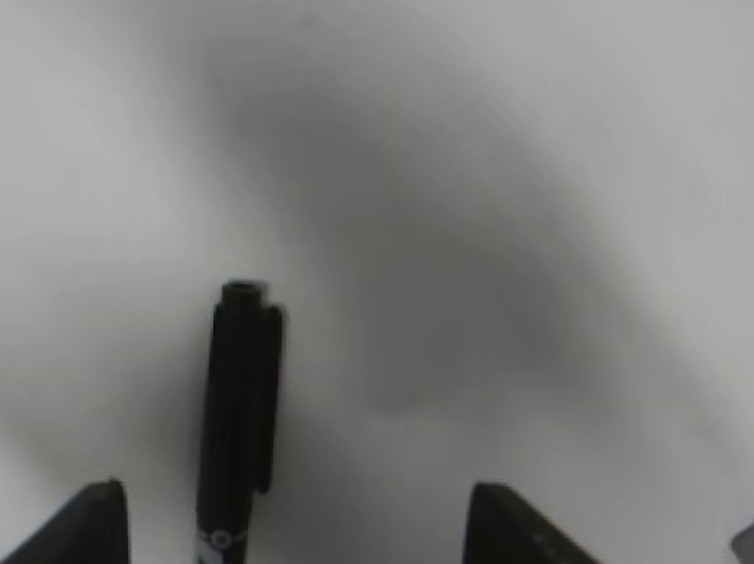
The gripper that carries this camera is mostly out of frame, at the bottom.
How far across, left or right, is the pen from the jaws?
Left by 0.8 cm.
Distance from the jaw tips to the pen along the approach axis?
3.3 cm.
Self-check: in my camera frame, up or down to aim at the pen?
Up.
